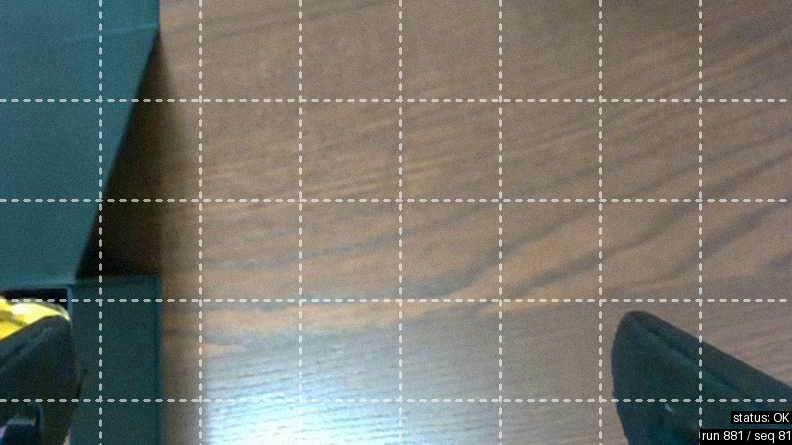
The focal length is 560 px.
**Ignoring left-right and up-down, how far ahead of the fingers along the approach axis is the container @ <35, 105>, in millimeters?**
268

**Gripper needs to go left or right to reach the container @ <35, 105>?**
left

